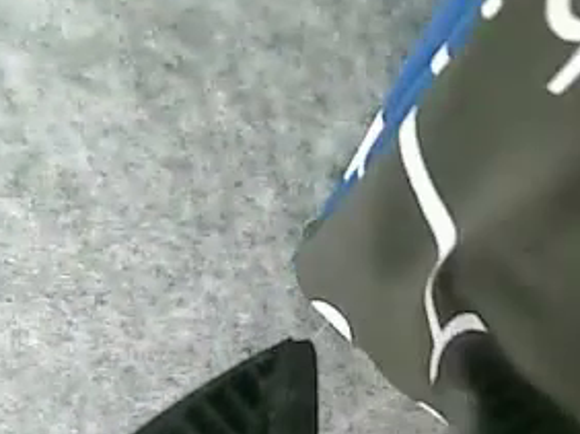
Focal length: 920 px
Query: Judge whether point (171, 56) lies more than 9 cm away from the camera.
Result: yes
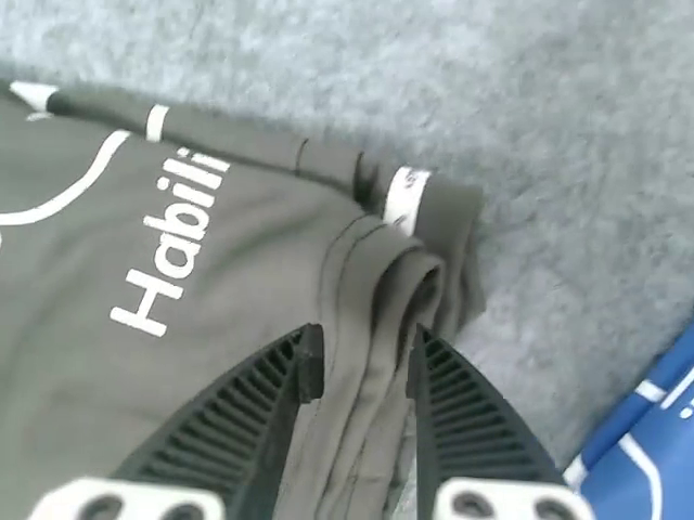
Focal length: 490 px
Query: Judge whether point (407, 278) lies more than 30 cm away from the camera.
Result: no
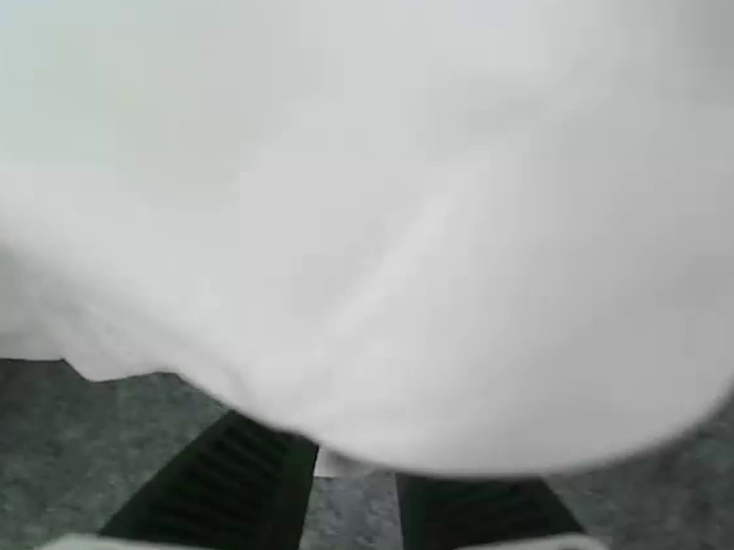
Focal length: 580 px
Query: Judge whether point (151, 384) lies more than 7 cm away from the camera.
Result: yes
